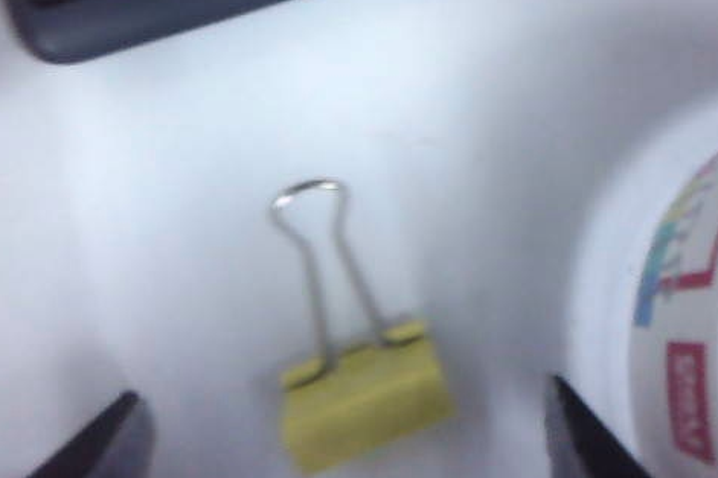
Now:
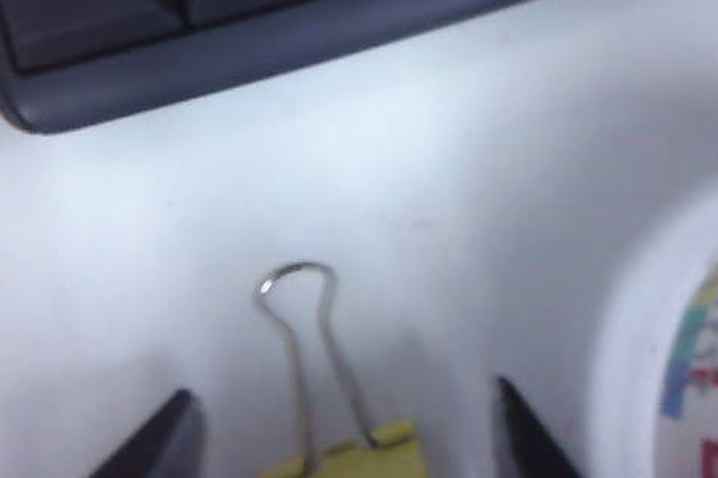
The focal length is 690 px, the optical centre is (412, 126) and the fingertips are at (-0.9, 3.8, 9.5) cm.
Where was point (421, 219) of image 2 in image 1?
[424, 140]
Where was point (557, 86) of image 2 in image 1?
[559, 5]
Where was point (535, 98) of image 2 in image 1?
[537, 18]
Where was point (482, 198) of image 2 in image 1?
[483, 118]
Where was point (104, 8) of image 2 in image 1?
out of view
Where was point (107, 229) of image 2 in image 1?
[125, 153]
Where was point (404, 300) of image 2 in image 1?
[412, 211]
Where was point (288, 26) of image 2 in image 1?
out of view
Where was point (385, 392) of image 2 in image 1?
[395, 297]
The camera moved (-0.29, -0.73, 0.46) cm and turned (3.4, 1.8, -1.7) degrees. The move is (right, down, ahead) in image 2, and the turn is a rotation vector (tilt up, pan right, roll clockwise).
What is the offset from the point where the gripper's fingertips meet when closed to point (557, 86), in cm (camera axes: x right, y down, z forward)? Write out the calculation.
Match in image 1: (559, 5)
Lens distortion: small
Without the rotation = (559, 5) rotated by (-3.4, -1.8, 1.7) degrees = (538, 51)
Shift in y = 51 − 86 = -35 px
Pixels from centre = 51 − 126 = -75 px
Depth = (focal length × move down − pixels from centre × move ahead) ÷ shift = (690 × (-0.73) − (-75) × 0.46) ÷ (-35) = (-503.7 − (-34.5)) ÷ (-35) = -469.2 ÷ (-35) = 13.4 cm
Right of the camera = (x − centre x) × depth ÷ focal length = (557 − 412) × 13.4 ÷ 690 = 2.8 cm
Down from the camera = (y − centre y) × depth ÷ focal length = (86 − 126) × 13.4 ÷ 690 = -0.8 cm
Offset = (right, down, depth) − fingertips = (2.8, -0.8, 13.4) − (-0.9, 3.8, 9.5) = (3.7, -4.6, 3.9) cm
Between the fingers? no
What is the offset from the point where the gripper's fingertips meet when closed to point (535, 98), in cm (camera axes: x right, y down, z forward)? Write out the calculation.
Match in image 1: (537, 18)
Lens distortion: small
Without the rotation = (537, 18) rotated by (-3.4, -1.8, 1.7) degrees = (516, 63)
Shift in y = 63 − 98 = -35 px
Pixels from centre = 63 − 126 = -63 px
Depth = (focal length × move down − pixels from centre × move ahead) ÷ shift = (690 × (-0.73) − (-63) × 0.46) ÷ (-35) = (-503.7 − (-28.98)) ÷ (-35) = -474.72 ÷ (-35) = 13.6 cm
Right of the camera = (x − centre x) × depth ÷ focal length = (535 − 412) × 13.6 ÷ 690 = 2.4 cm
Down from the camera = (y − centre y) × depth ÷ focal length = (98 − 126) × 13.6 ÷ 690 = -0.6 cm
Offset = (right, down, depth) − fingertips = (2.4, -0.6, 13.6) − (-0.9, 3.8, 9.5) = (3.3, -4.4, 4.1) cm
Between the fingers? no
